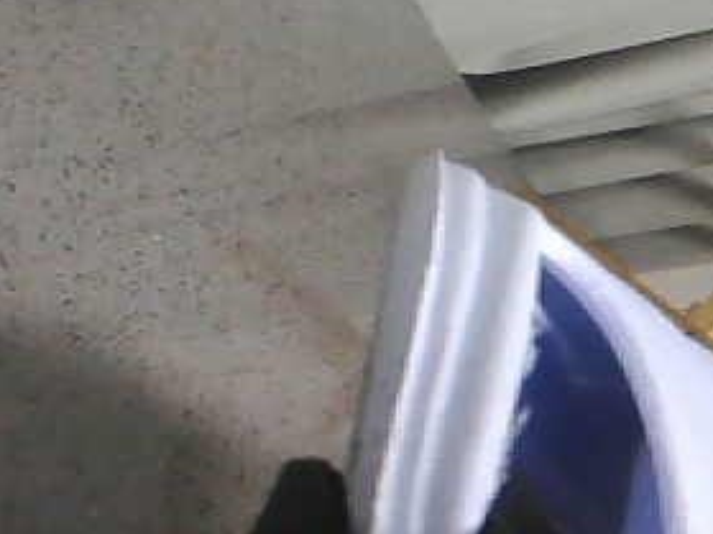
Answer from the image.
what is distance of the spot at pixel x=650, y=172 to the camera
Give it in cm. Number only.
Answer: 113.2
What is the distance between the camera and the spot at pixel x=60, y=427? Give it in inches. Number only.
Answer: 15.8
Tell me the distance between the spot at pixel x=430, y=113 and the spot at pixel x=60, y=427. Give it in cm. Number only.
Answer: 48.3
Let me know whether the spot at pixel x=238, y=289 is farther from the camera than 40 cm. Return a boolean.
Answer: True
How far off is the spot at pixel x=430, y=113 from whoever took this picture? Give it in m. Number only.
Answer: 0.836
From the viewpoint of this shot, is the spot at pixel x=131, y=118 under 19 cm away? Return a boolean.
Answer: False
